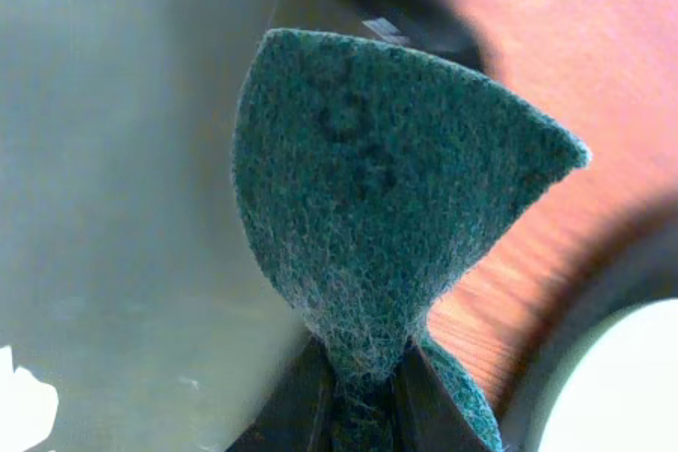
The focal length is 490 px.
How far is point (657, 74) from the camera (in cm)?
29.7
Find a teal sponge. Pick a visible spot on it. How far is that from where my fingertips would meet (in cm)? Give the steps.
Where the fingertips would meet: at (356, 356), depth: about 9.5 cm
Teal sponge: at (398, 158), depth: about 7.6 cm
Forward = object depth - fingertip depth = 7.6 - 9.5 = -1.9 cm
Right of the fingertips: about 0.7 cm
Down from the fingertips: about -3.7 cm
Straight-line distance = sqrt(forward^2 + right^2 + down^2) = sqrt((-1.9)^2 + 0.7^2 + (-3.7)^2) = 4.2 cm
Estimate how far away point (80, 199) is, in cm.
17.8
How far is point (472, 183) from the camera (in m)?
0.077
